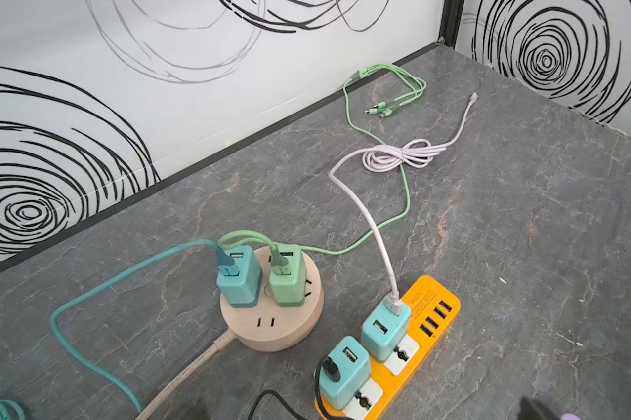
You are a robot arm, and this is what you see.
Prompt: Horizontally in the camera view, the space between the round beige socket near (x=269, y=327) and the orange power strip near (x=434, y=304) lies on which side of the round beige socket near (x=269, y=327), right or left?
Response: right

Prompt: An instruction says 'move ___ from the round beige socket near (x=269, y=327) to reach the orange power strip near (x=434, y=304)' in the camera's view. Which word would make it wrong, right or left?
Response: left

